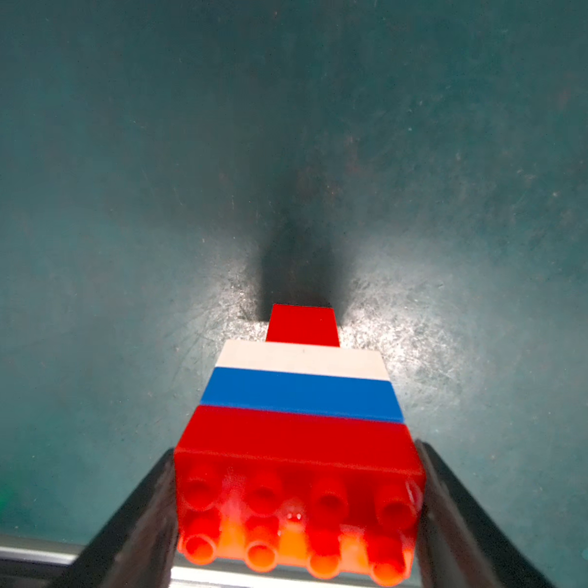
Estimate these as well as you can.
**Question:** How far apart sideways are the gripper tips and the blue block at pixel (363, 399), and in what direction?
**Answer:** The side offset from the fingertips to the blue block at pixel (363, 399) works out to 0.020 meters right.

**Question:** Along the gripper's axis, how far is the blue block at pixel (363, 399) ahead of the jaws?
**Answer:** Depth-wise, along the approach, the blue block at pixel (363, 399) lies in front of the fingers by 0.009 meters.

